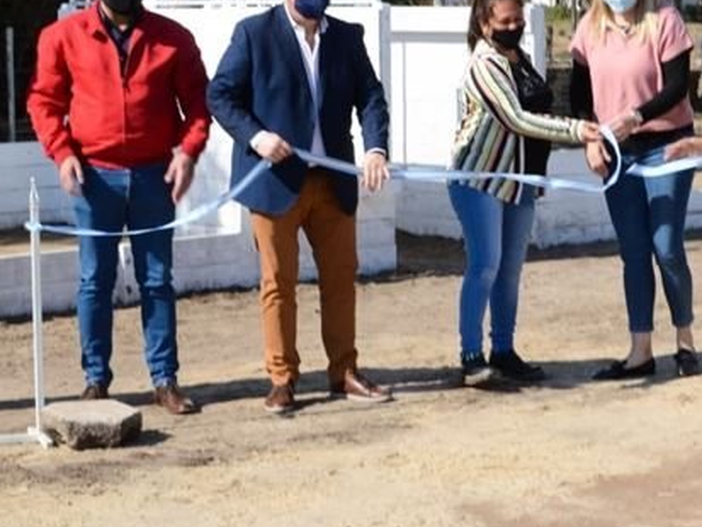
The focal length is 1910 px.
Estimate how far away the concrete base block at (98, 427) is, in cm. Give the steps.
Opposite edges: (42, 425), (143, 421)
Physical span ≈ 38.0 cm
Span in the image = √((143 − 42)² + (425 − 421)²) = 101 px
Distance = focal length × physical span ÷ span in the image = 1910 × 38.0 ÷ 101 = 718.6 cm
